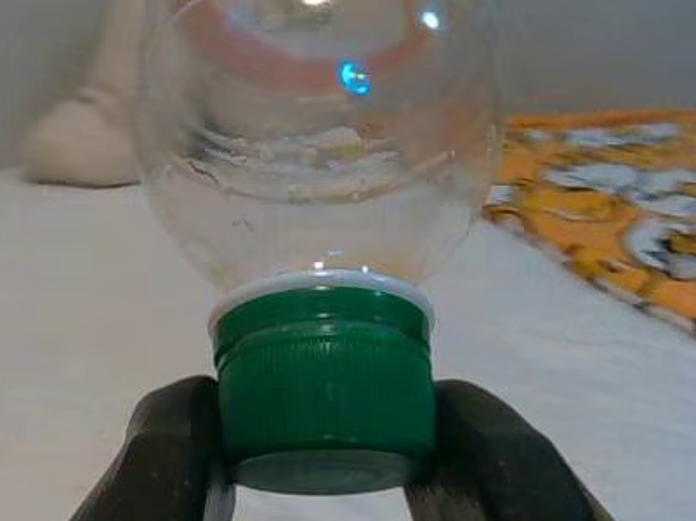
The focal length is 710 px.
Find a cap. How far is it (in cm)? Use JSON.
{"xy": [327, 388], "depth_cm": 8.0}
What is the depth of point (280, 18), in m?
0.108
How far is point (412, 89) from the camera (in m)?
0.109
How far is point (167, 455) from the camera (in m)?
0.077
